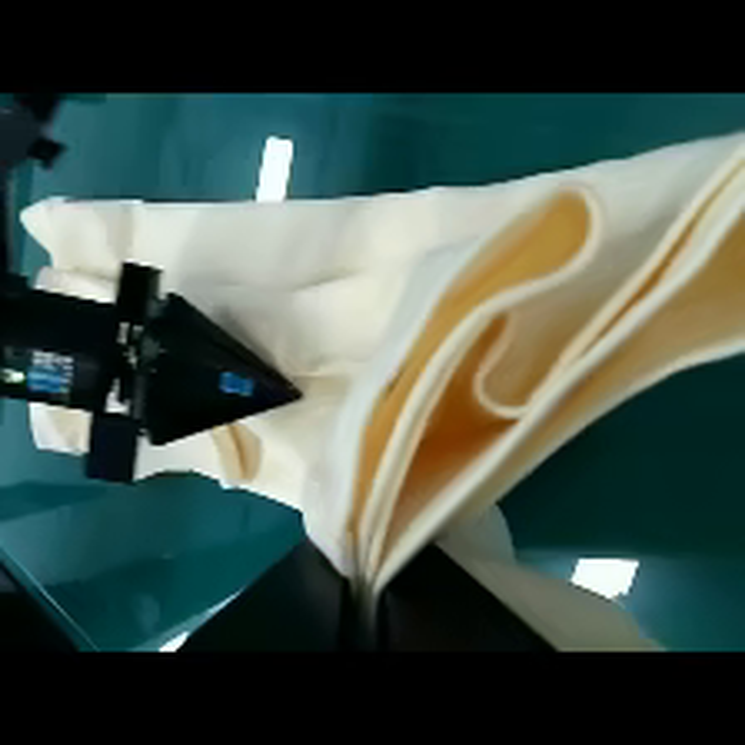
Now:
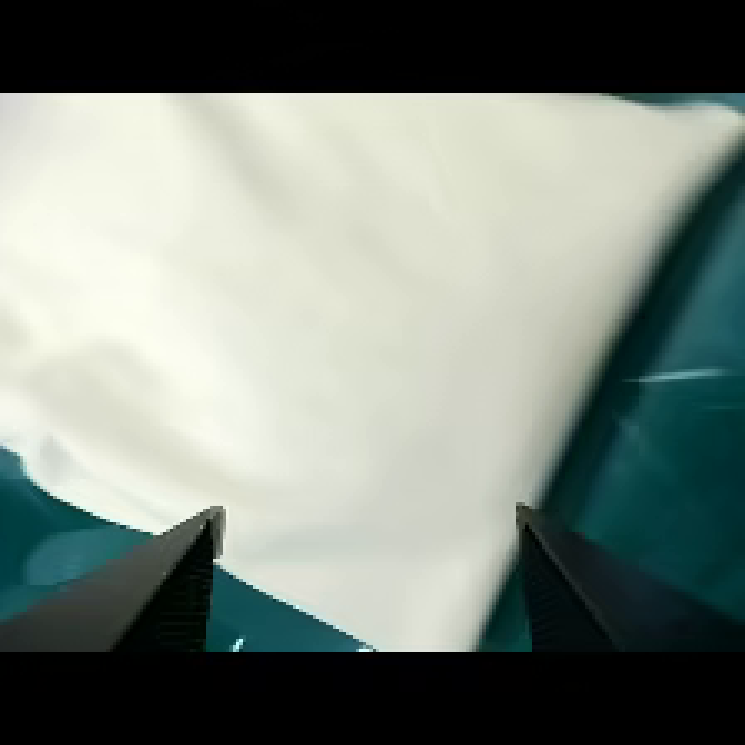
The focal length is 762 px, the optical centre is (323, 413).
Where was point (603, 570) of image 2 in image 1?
on the gripper
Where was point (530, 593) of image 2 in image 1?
on the gripper
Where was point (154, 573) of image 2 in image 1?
on the gripper
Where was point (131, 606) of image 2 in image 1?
on the gripper
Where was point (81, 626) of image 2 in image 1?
on the gripper
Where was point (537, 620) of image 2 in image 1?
on the gripper
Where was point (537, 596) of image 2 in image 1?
on the gripper
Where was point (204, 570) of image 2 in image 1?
on the gripper
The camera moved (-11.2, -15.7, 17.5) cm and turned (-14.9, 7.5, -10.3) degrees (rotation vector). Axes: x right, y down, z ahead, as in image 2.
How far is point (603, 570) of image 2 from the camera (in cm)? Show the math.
Same point in image 1: it moves with the camera, so can't triangulate
Depth by eye ≈ 12.9 cm
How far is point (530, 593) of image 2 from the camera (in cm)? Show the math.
Same point in image 1: it moves with the camera, so can't triangulate
Depth by eye ≈ 15.4 cm
